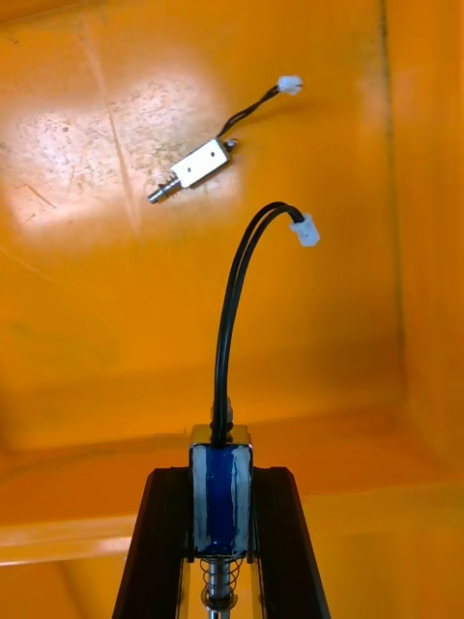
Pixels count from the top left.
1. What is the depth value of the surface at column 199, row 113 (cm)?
21 centimeters
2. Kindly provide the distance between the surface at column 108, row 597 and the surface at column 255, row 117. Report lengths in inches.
16 inches
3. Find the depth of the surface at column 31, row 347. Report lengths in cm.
26 centimeters
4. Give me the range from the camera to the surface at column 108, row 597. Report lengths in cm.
34 centimeters
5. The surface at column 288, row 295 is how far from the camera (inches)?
9 inches
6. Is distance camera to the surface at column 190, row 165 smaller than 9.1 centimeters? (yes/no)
no
